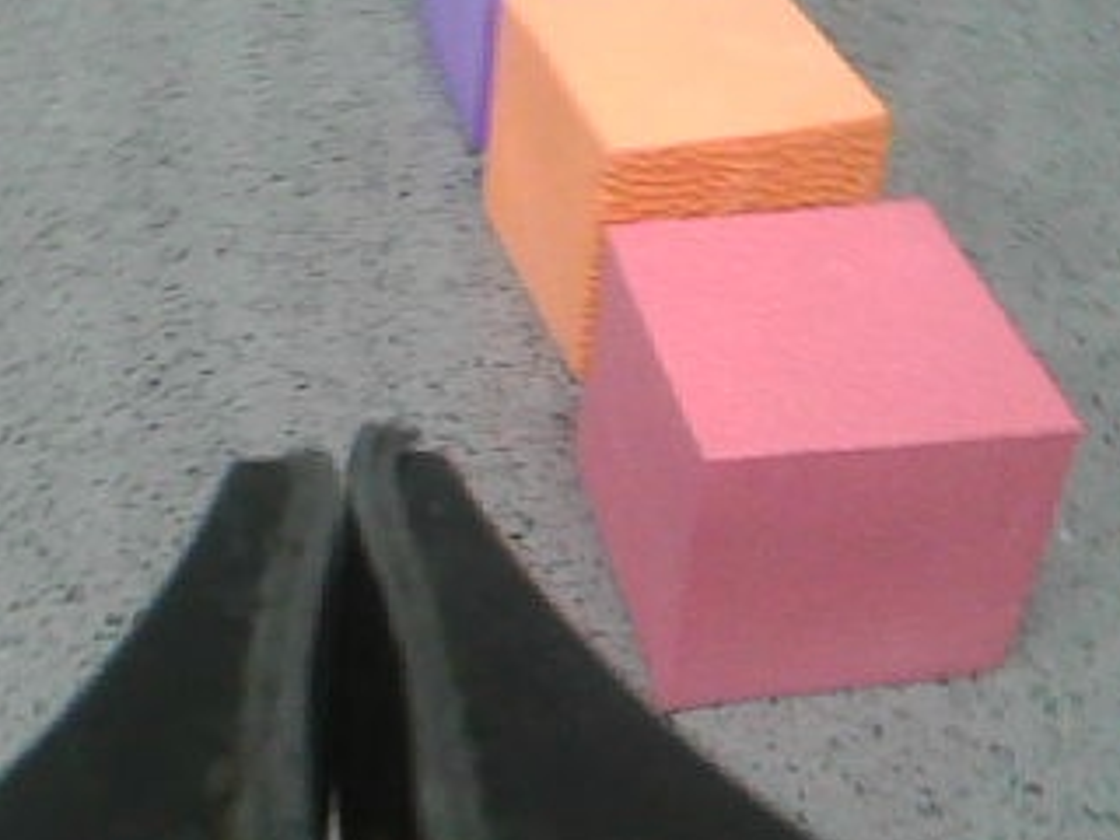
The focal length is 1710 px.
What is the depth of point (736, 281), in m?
0.29
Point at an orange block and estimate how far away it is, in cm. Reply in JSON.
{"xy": [677, 92], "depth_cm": 33.3}
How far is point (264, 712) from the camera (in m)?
0.08
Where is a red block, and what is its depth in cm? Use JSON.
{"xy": [827, 432], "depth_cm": 25.8}
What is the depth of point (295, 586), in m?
0.10
